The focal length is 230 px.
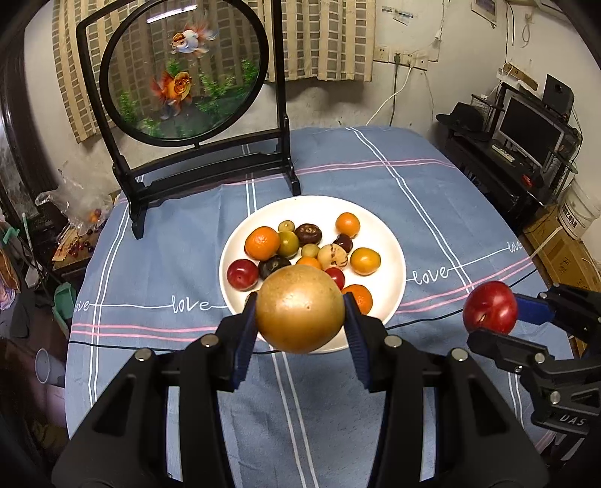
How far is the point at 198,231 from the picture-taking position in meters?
0.38

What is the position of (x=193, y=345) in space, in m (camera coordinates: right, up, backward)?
(-0.039, -0.040, -0.072)

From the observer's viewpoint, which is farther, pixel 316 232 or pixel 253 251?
pixel 316 232

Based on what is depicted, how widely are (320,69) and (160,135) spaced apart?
69.3cm

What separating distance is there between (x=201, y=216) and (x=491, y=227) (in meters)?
0.59

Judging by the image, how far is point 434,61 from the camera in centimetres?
80.2

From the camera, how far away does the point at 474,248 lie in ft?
1.09

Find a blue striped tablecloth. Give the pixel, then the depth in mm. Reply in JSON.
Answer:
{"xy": [169, 270], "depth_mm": 330}

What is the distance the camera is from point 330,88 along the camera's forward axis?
919 millimetres

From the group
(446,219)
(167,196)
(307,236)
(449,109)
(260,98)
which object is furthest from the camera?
(449,109)

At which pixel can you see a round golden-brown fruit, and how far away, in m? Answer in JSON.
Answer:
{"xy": [300, 308], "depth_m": 0.098}

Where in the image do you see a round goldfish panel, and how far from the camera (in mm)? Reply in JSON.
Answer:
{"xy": [184, 71], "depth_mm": 270}

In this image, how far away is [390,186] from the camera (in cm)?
43.8

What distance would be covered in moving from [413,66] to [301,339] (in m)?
1.33

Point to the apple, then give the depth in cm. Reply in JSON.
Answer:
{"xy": [490, 308], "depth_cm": 9.3}

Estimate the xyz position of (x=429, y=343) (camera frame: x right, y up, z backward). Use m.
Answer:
(0.168, -0.138, -0.244)

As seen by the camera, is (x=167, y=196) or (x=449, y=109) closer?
(x=167, y=196)

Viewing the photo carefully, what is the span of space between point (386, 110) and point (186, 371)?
128.3 cm

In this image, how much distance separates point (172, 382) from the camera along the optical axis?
0.06 m

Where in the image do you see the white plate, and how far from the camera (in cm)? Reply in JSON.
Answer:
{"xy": [394, 240], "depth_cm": 32.1}

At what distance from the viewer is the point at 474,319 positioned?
9.9cm

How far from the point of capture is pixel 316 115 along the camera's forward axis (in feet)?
3.36
